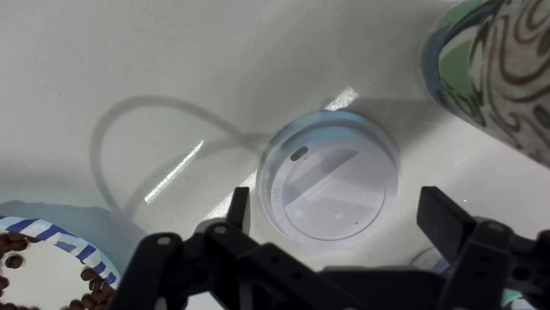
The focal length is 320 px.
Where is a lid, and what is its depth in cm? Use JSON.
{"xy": [331, 185], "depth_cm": 20.2}
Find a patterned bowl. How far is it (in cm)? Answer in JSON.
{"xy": [47, 233], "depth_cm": 16.1}
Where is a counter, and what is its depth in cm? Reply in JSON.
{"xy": [193, 51], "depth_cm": 17.0}
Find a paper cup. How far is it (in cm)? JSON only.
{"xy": [494, 82], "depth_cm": 10.9}
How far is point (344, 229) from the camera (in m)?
0.215
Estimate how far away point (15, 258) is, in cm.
20.1
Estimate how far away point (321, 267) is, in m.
0.225
